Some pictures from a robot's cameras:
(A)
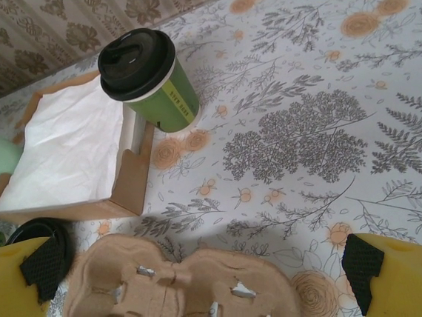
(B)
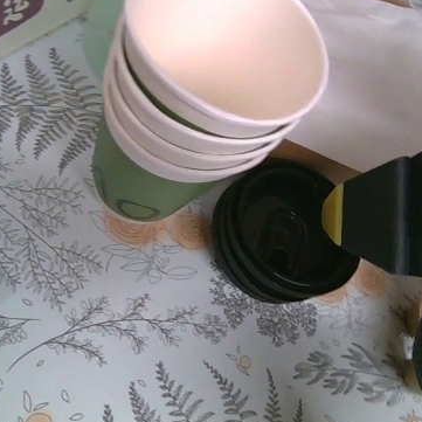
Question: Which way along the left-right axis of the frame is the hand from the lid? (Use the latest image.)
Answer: Left.

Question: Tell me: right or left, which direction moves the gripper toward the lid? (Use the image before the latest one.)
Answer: Left.

